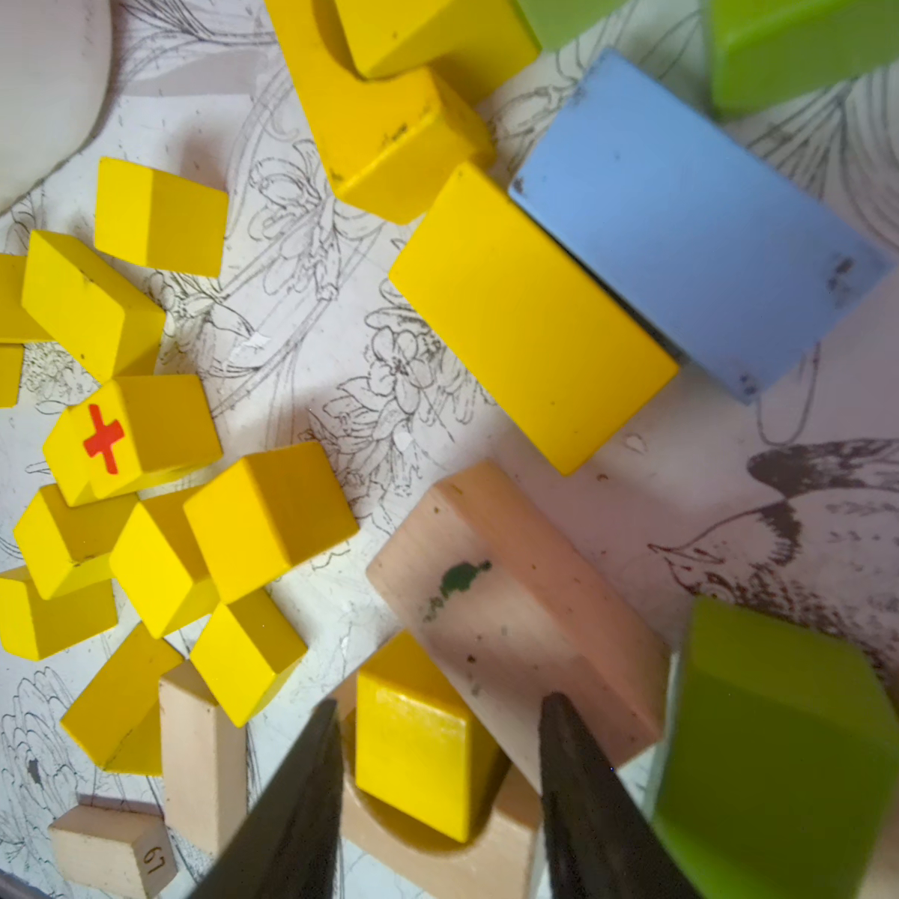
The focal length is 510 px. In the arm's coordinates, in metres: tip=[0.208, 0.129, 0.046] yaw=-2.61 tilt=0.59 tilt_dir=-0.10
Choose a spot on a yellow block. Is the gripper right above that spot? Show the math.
Yellow block: pixel (419, 748)
Going straight down, the gripper lands at: (470, 694)
Error right in the picture ~ -0.013 m
Error up in the picture ~ -0.016 m
Picture right, in the arm's axes = (cos(yaw), sin(yaw)) = (cos(-2.61), sin(-2.61)) = (-0.862, -0.507)
Picture up, in the arm's axes = (-sin(yaw), cos(yaw)) = (0.507, -0.862)
Move = error right * picture right + error up * picture up = -0.013 * (-0.862, -0.507) + (-0.016) * (0.507, -0.862) = (0.003, 0.020) m
Target = tip + move = (0.208, 0.129) + (0.003, 0.020) = (0.211, 0.149) m
Length of the move = sqrt(0.003**2 + 0.020**2) = 0.02022 m
Lined up (within 0.02 m)? 0.02022 >= 0.02, so no
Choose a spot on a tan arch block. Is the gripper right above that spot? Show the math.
Tan arch block: pixel (436, 856)
Going straight down, the gripper lands at: (470, 694)
Error right in the picture ~ -0.009 m
Error up in the picture ~ -0.040 m
Picture right, in the arm's axes = (cos(yaw), sin(yaw)) = (cos(-2.61), sin(-2.61)) = (-0.862, -0.507)
Picture up, in the arm's axes = (-sin(yaw), cos(yaw)) = (0.507, -0.862)
Move = error right * picture right + error up * picture up = -0.009 * (-0.862, -0.507) + (-0.040) * (0.507, -0.862) = (-0.013, 0.039) m
Target = tip + move = (0.208, 0.129) + (-0.013, 0.039) = (0.195, 0.168) m
Length of the move = sqrt((-0.013)**2 + 0.039**2) = 0.041 m
Lined up (within 0.02 m)? 0.041 >= 0.02, so no
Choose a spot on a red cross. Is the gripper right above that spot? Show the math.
Red cross: pixel (103, 440)
Going straight down, the gripper lands at: (470, 694)
Error right in the picture ~ -0.123 m
Error up in the picture ~ 0.041 m
Picture right, in the arm's axes = (cos(yaw), sin(yaw)) = (cos(-2.61), sin(-2.61)) = (-0.862, -0.507)
Picture up, in the arm's axes = (-sin(yaw), cos(yaw)) = (0.507, -0.862)
Move = error right * picture right + error up * picture up = -0.123 * (-0.862, -0.507) + 0.041 * (0.507, -0.862) = (0.127, 0.027) m
Target = tip + move = (0.208, 0.129) + (0.127, 0.027) = (0.335, 0.156) m
Length of the move = sqrt(0.127**2 + 0.027**2) = 0.130 m
Lined up (within 0.02 m)? 0.130 >= 0.02, so no
